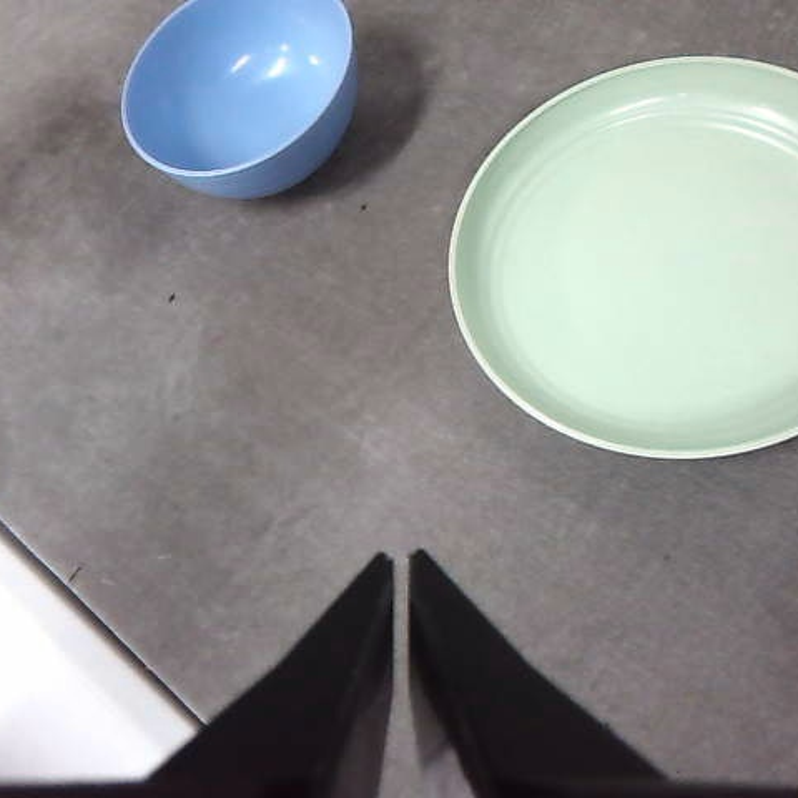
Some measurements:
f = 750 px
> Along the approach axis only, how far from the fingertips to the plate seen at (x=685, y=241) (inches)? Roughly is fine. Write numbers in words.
ten inches
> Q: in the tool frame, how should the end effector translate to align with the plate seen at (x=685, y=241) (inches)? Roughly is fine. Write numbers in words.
right: five inches, up: zero inches
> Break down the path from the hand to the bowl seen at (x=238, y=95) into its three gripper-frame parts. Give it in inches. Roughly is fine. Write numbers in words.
left: four inches, up: three inches, forward: fifteen inches
